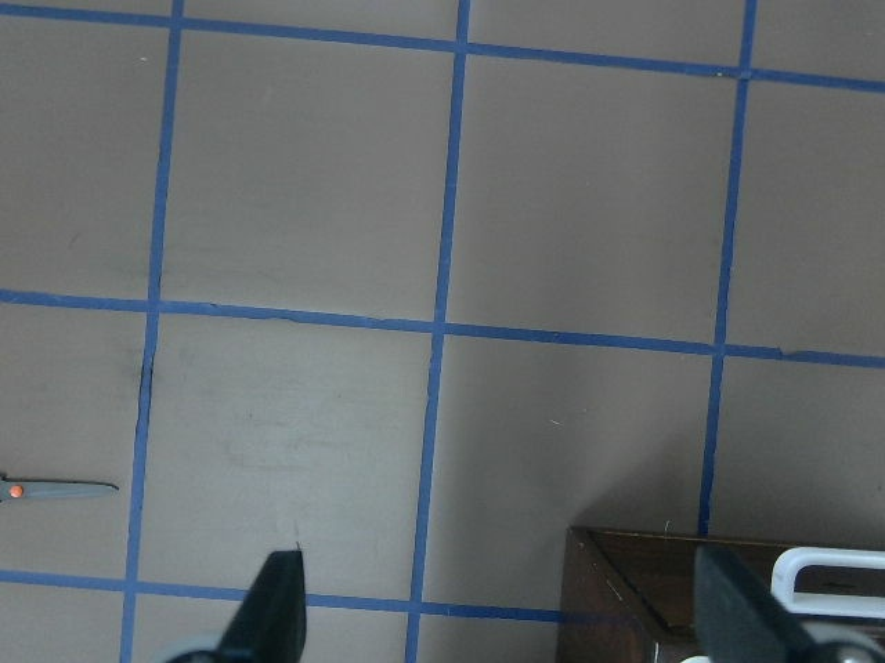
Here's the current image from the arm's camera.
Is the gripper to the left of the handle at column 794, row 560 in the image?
Yep
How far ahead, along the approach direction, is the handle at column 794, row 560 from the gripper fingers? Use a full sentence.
The handle at column 794, row 560 lies ahead of the gripper tips, along the gripper axis, by 216 millimetres.
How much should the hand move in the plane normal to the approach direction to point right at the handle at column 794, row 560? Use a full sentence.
To line the gripper up with the handle at column 794, row 560 in its own frame, it should move 198 millimetres right and 103 millimetres down.
